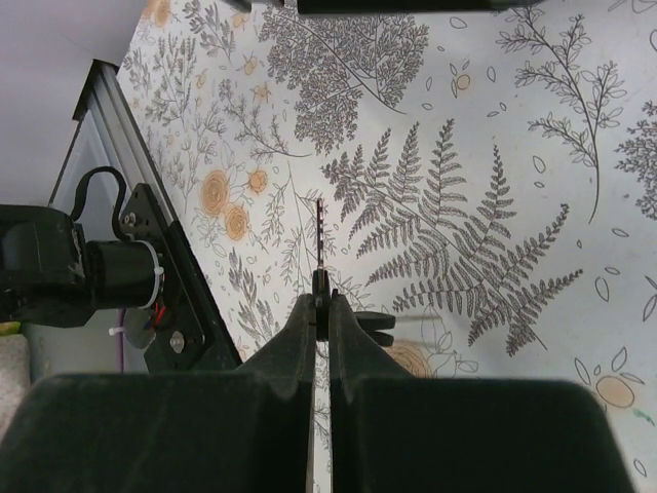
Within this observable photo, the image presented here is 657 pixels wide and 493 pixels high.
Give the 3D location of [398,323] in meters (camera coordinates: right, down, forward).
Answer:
(0.039, 0.040, 0.224)

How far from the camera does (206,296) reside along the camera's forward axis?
1.127 ft

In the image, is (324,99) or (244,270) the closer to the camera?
(324,99)

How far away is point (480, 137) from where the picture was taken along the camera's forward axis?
198 mm

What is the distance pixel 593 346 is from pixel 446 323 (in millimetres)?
65

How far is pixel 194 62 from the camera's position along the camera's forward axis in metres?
0.368

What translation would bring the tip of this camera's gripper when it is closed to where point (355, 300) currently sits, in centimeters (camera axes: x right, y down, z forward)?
(1.8, 1.1, 9.4)

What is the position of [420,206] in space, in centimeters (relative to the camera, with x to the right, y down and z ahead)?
(4.9, -2.4, 21.7)

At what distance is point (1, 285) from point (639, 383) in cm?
36.0

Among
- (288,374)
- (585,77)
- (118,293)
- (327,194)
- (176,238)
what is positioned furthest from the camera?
(176,238)

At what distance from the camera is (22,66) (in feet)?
1.540

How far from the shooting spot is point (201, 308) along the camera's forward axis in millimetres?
348

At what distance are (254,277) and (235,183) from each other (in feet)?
0.257

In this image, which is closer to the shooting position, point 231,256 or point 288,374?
point 288,374

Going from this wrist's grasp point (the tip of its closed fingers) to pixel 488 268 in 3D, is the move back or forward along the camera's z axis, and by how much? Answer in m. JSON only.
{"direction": "forward", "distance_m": 0.044}

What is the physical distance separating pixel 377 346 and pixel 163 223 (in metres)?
0.344

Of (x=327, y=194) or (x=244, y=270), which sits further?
(x=244, y=270)

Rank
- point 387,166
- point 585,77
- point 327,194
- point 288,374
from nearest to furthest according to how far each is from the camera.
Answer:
point 288,374, point 585,77, point 387,166, point 327,194

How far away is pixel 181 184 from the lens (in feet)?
1.229

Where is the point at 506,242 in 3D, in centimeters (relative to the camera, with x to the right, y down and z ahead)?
(8.3, -0.4, 18.8)

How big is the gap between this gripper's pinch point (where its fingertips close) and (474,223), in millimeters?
94

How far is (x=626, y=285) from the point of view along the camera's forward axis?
15.9 centimetres

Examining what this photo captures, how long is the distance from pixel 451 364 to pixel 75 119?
589 mm

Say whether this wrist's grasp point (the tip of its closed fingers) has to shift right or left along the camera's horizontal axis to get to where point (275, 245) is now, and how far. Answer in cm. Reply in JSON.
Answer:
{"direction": "left", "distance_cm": 3.7}

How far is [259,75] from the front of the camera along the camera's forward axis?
0.307 meters

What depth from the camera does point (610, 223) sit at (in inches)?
6.40

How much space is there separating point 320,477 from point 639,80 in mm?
185
